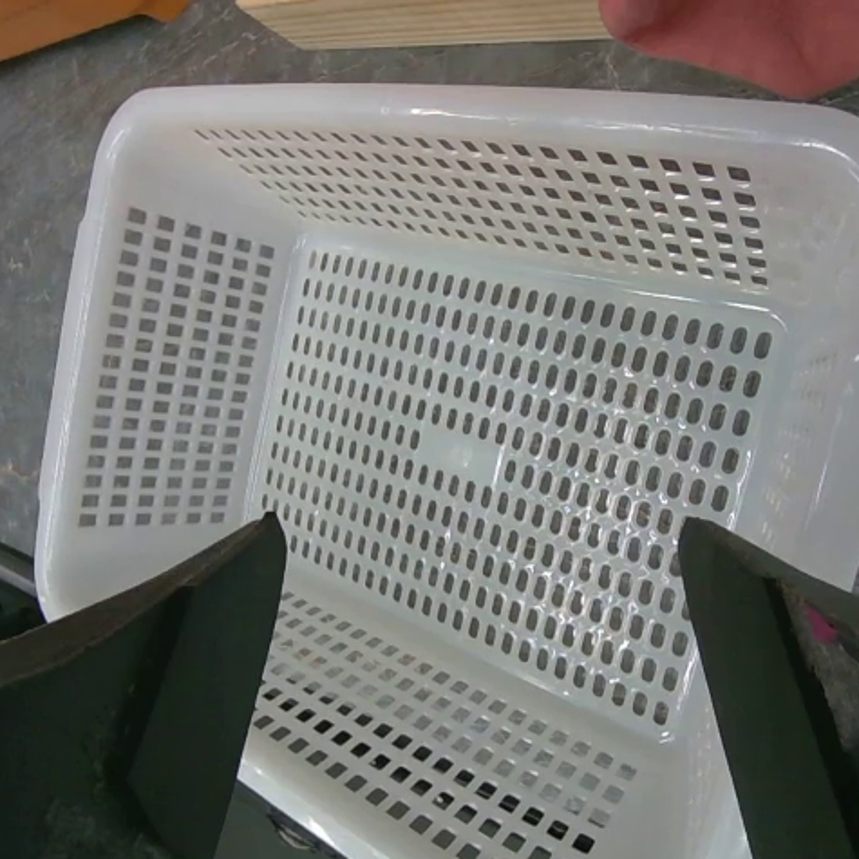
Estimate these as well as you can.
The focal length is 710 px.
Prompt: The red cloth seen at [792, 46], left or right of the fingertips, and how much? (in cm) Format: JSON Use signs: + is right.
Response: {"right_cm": 10.0}

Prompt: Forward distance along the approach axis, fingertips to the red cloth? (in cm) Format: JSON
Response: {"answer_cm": 16.0}

